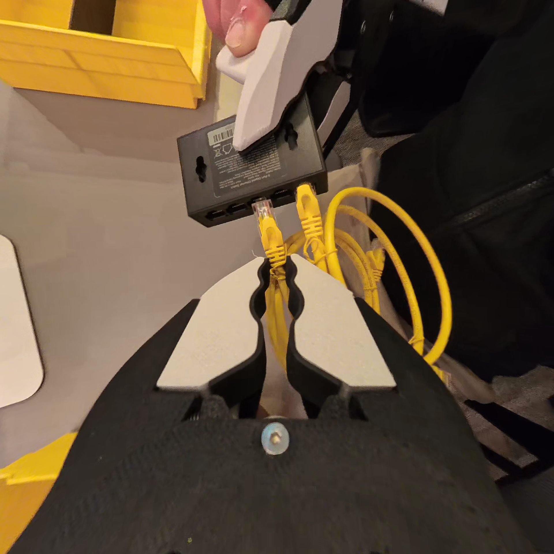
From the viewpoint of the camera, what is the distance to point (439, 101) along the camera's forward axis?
0.297m

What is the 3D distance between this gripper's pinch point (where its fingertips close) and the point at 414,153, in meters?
0.269

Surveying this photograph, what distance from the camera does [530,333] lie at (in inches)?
9.63

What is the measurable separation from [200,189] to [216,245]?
214 mm

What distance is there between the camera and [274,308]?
142mm

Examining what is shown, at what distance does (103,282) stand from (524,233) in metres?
0.482

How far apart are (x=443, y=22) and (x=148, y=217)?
0.405 meters

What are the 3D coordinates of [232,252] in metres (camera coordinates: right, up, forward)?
(-0.067, 0.036, 0.347)

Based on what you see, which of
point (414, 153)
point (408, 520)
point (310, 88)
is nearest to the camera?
point (408, 520)

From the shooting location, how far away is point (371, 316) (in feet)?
0.280

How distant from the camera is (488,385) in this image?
36.1 centimetres

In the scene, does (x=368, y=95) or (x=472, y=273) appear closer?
(x=472, y=273)

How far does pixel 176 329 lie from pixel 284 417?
315 mm

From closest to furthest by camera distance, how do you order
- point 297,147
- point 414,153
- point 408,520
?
1. point 408,520
2. point 297,147
3. point 414,153

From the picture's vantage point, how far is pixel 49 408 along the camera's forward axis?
0.304 m

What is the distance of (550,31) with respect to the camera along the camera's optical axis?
0.183 meters

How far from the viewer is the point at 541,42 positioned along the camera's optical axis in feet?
0.616

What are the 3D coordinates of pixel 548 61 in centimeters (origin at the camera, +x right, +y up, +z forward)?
(21.4, 17.0, 18.3)

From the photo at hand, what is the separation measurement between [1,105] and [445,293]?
0.603 meters

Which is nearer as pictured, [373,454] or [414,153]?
[373,454]

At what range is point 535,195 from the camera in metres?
0.199

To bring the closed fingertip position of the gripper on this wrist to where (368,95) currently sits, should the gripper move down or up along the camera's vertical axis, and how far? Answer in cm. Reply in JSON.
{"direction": "up", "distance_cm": 23.2}

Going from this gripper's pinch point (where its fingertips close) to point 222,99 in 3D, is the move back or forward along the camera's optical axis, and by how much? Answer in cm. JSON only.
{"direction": "forward", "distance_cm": 22.5}

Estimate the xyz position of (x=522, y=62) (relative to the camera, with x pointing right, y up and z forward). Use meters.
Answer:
(0.209, 0.183, 0.198)

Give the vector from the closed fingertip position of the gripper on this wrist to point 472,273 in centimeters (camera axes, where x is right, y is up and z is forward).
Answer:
(20.7, -0.7, 10.4)

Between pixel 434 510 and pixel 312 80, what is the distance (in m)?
0.205

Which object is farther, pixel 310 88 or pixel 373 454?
pixel 310 88
